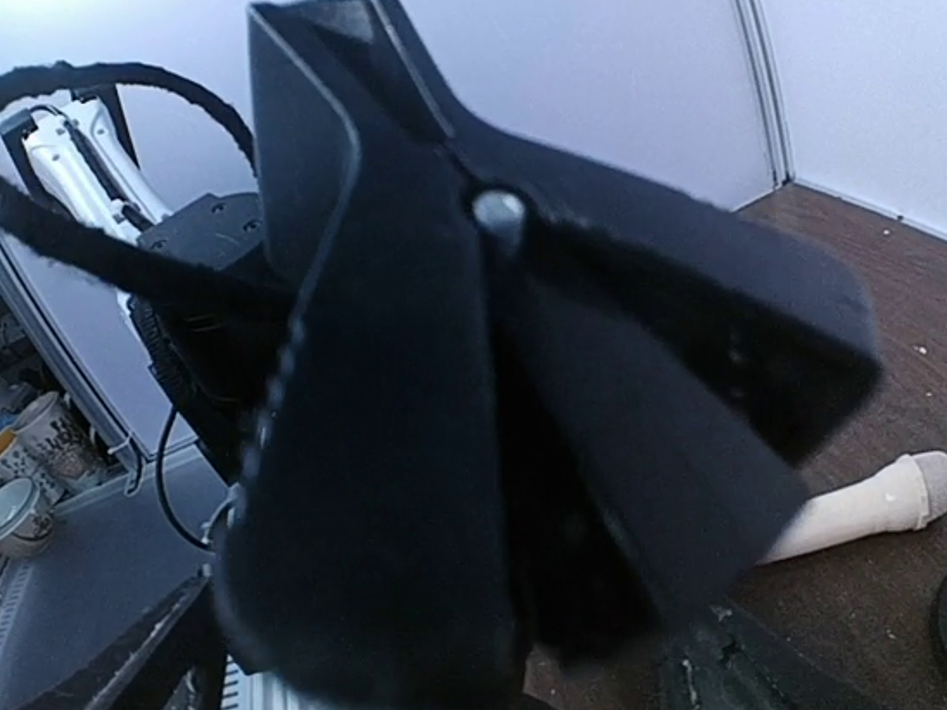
<question>Is the clipped microphone at (915, 489) less than 20 inches from the gripper's fingertips?</question>
<answer>yes</answer>
